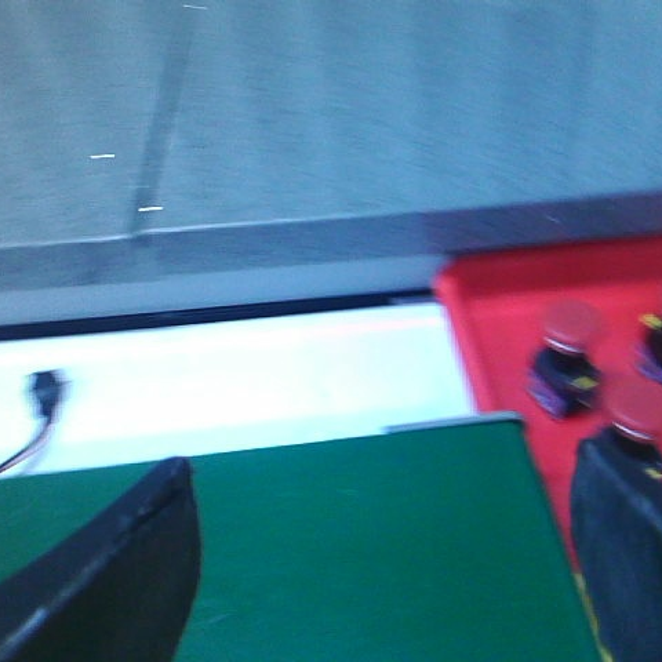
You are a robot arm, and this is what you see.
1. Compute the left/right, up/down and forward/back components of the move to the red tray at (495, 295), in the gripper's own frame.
0.088 m to the right, 0.102 m down, 0.407 m forward
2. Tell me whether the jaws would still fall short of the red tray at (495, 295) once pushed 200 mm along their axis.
yes
